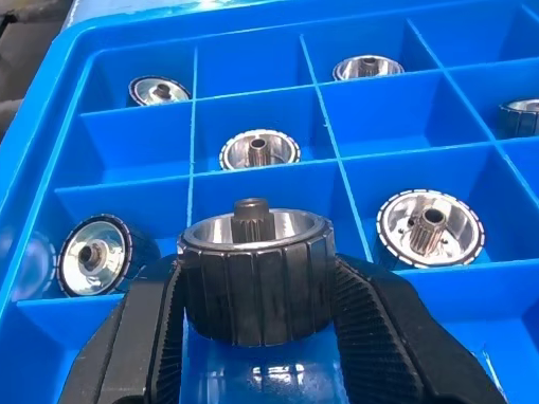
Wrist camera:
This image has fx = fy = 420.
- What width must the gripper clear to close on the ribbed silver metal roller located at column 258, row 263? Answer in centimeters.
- Something like 3.3 centimeters.
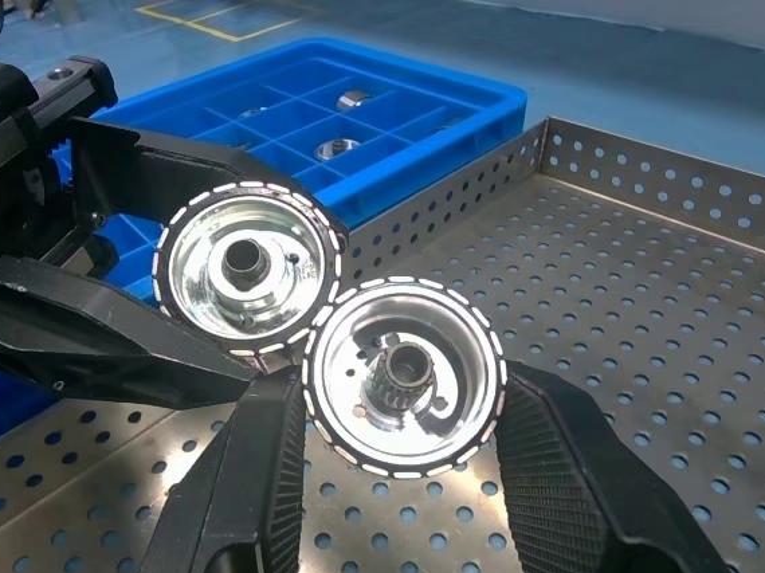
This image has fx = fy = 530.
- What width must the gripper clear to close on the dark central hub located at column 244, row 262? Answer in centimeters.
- Something like 1.1 centimeters.
